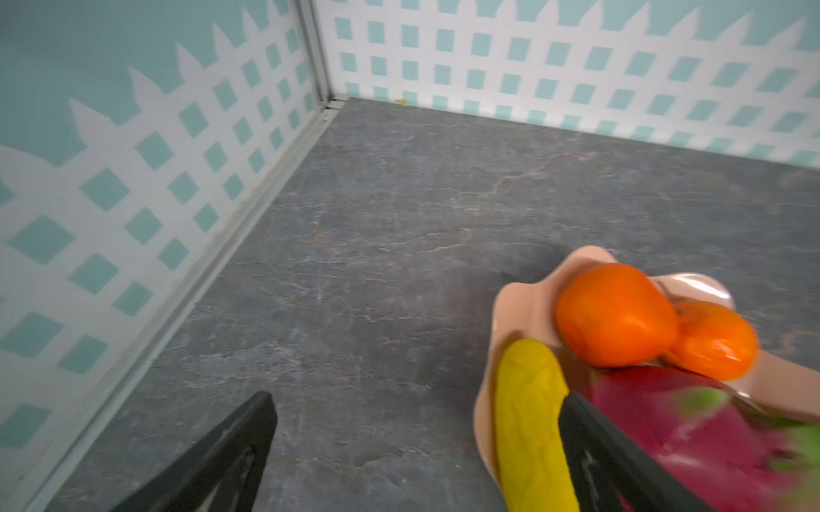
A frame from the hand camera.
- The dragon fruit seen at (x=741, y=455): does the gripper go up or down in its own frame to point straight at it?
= down
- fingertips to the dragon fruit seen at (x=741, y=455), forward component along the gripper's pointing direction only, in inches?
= 1.1
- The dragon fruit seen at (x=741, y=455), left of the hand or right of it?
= right
